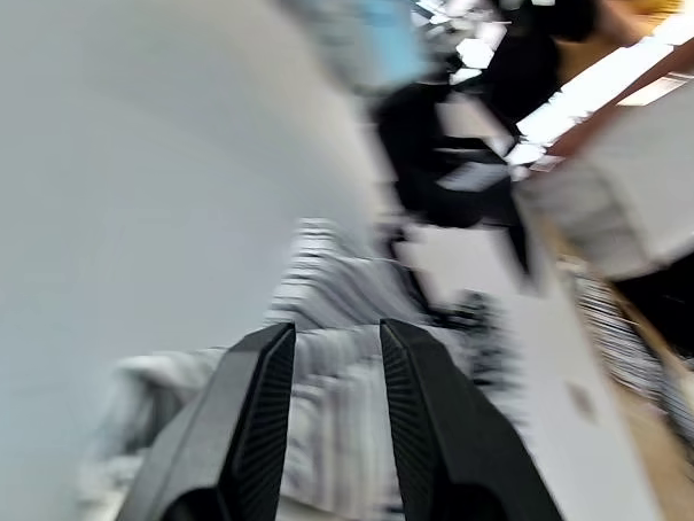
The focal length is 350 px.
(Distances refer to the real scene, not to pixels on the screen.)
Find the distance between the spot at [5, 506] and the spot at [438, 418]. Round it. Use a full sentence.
The actual distance between the spot at [5, 506] and the spot at [438, 418] is close to 13 centimeters.

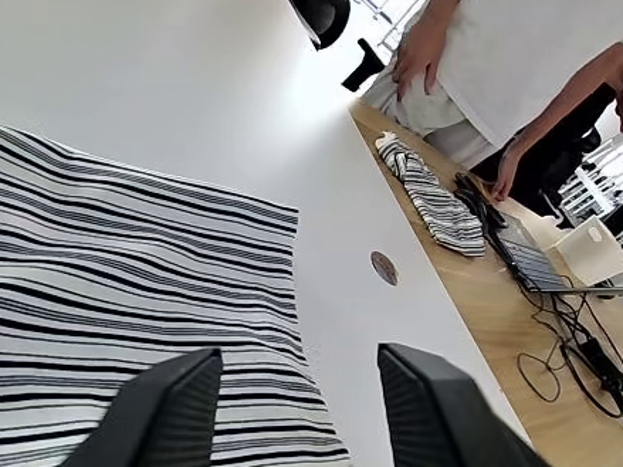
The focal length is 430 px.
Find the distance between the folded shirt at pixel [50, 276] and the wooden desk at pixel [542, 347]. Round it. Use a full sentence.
The actual distance between the folded shirt at pixel [50, 276] and the wooden desk at pixel [542, 347] is close to 64 centimeters.

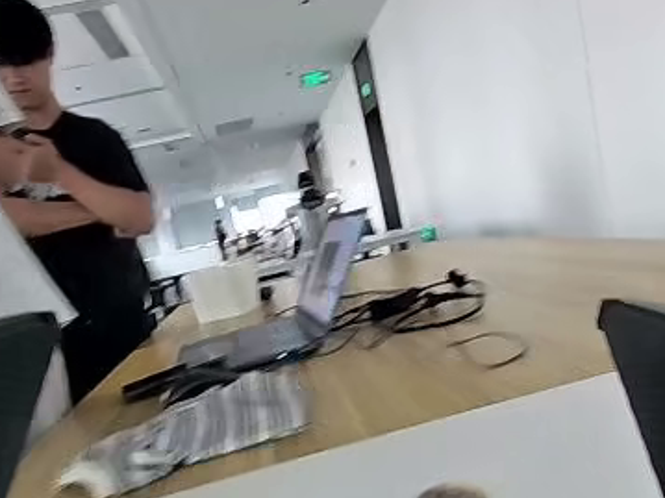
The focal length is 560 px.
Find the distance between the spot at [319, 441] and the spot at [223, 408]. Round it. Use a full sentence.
The actual distance between the spot at [319, 441] and the spot at [223, 408] is close to 15 centimeters.

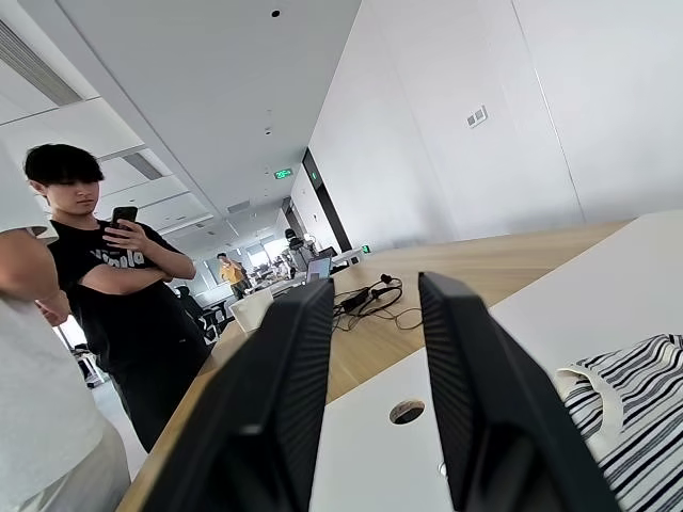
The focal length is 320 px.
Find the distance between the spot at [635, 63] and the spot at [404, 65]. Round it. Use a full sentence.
The actual distance between the spot at [635, 63] and the spot at [404, 65] is close to 114 centimeters.

